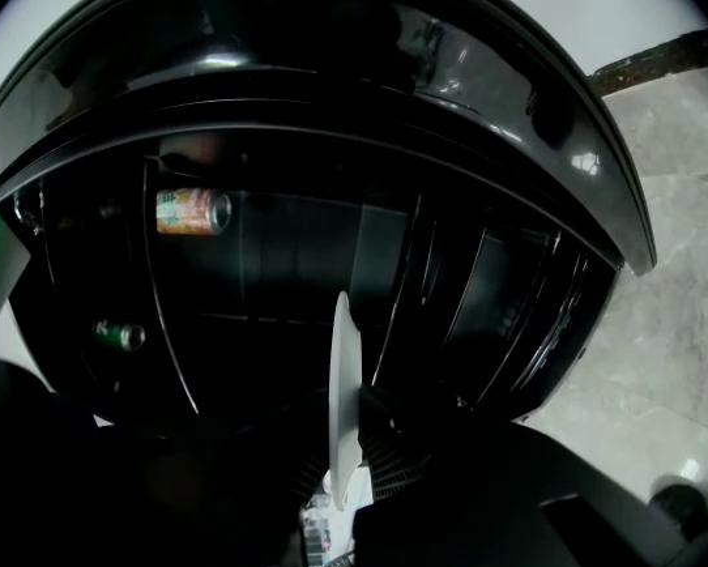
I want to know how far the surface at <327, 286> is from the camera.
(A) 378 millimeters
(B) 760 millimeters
(A) 378 millimeters
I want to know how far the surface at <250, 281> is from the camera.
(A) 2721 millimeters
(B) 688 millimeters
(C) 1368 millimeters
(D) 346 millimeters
(D) 346 millimeters
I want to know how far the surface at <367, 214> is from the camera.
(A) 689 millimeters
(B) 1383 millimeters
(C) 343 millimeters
(C) 343 millimeters
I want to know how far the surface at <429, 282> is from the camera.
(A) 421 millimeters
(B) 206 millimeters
(A) 421 millimeters
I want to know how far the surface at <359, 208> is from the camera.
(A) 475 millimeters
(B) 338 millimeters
(B) 338 millimeters
